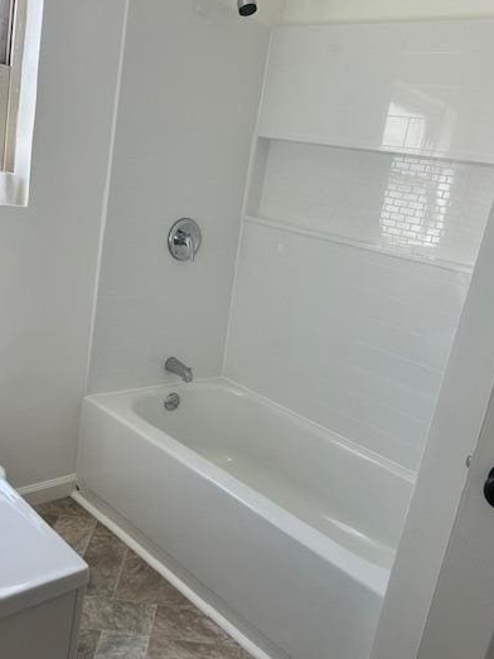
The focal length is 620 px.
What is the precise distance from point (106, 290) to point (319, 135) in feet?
3.55

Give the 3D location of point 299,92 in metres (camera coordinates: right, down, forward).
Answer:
(0.22, -1.00, 2.65)

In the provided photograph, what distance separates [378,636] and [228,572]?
65 cm

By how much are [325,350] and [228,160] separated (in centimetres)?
94

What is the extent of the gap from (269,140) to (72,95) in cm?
94

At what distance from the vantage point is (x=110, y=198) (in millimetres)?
2457

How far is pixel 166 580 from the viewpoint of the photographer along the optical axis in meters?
2.23

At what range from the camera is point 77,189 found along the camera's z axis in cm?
238

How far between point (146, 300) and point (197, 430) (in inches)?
26.7

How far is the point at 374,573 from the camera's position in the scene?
1.70 m

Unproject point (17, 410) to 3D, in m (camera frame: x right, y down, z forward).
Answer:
(-0.90, 0.31, 2.44)

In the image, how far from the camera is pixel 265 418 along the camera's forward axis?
9.40 ft

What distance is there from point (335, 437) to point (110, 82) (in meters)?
1.66

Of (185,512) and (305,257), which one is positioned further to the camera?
(305,257)

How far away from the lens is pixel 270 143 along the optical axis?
288cm

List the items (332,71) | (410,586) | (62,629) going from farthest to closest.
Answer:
(332,71)
(410,586)
(62,629)

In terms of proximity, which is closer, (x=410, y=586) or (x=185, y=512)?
(x=410, y=586)

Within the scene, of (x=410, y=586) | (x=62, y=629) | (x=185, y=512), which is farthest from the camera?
(x=185, y=512)

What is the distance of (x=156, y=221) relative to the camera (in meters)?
2.61

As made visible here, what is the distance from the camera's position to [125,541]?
2.42 metres

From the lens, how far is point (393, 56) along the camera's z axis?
236 cm

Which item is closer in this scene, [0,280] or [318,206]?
[0,280]

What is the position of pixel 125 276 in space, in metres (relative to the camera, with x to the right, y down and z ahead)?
(-0.50, -0.22, 2.59)
